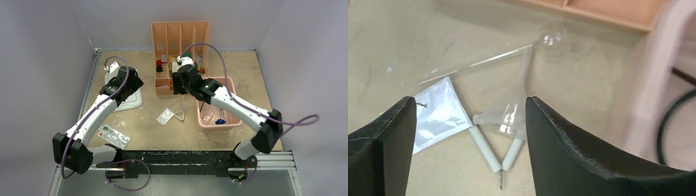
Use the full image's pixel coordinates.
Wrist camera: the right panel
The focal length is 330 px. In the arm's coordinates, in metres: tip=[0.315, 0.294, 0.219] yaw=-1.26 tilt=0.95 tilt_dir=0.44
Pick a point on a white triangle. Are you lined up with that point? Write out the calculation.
White triangle: at (485, 151)
Going straight down, the gripper lands at: (506, 91)
Gap right in the image ~ -0.022 m
Gap up in the image ~ -0.063 m
Image right, in the arm's axes = (cos(yaw), sin(yaw)) = (cos(-1.26), sin(-1.26)) = (0.306, -0.952)
Image up, in the arm's axes = (-sin(yaw), cos(yaw)) = (0.952, 0.306)
Move = gap right * image right + gap up * image up = -0.022 * (0.306, -0.952) + (-0.063) * (0.952, 0.306) = (-0.067, 0.002) m
Target = tip + move = (0.315, 0.294) + (-0.067, 0.002) = (0.248, 0.296) m
Distance to move = sqrt((-0.067)**2 + 0.002**2) = 0.067 m
Lined up (within 0.02 m)? 0.067 >= 0.02, so no
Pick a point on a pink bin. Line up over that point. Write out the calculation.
Pink bin: at (649, 72)
Going straight down, the gripper lands at: (506, 91)
Gap right in the image ~ 0.098 m
Gap up in the image ~ 0.016 m
Image right, in the arm's axes = (cos(yaw), sin(yaw)) = (cos(-1.26), sin(-1.26)) = (0.306, -0.952)
Image up, in the arm's axes = (-sin(yaw), cos(yaw)) = (0.952, 0.306)
Move = gap right * image right + gap up * image up = 0.098 * (0.306, -0.952) + 0.016 * (0.952, 0.306) = (0.045, -0.088) m
Target = tip + move = (0.315, 0.294) + (0.045, -0.088) = (0.360, 0.206) m
Distance to move = sqrt(0.045**2 + (-0.088)**2) = 0.099 m
Already lined up (within 0.02 m)? 0.099 >= 0.02, so no
